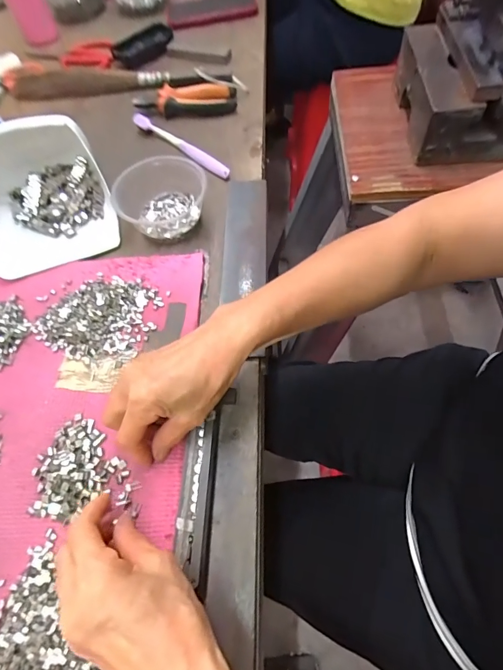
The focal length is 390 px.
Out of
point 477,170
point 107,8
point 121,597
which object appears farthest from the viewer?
point 107,8

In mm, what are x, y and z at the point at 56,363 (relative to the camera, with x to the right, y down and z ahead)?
(-196, 29, 387)

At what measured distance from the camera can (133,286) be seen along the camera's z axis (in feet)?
1.37

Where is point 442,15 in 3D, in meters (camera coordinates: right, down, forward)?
(0.279, -0.468, 0.564)

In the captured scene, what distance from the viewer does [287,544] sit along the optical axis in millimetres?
525

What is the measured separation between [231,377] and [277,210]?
129.8 cm

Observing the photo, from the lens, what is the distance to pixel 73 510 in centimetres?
31.5

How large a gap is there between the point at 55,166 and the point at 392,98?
0.52 m

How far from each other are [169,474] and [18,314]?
0.24 m

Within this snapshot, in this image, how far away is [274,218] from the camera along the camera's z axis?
1.49m

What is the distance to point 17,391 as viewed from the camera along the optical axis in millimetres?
377

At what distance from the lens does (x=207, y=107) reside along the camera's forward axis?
57.3 cm

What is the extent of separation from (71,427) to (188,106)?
19.01 inches

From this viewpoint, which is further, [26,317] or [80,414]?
[26,317]

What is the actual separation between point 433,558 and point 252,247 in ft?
1.20

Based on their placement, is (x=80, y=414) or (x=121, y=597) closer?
(x=121, y=597)

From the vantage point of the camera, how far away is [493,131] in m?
0.50

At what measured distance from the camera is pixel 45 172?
0.52 meters

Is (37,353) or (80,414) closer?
(80,414)

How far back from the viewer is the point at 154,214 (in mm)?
477

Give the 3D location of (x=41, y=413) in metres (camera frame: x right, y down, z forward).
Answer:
(-0.198, 0.074, 0.364)

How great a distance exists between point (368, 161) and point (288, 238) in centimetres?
48.5

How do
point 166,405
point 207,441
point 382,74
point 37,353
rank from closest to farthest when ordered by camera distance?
1. point 166,405
2. point 207,441
3. point 37,353
4. point 382,74
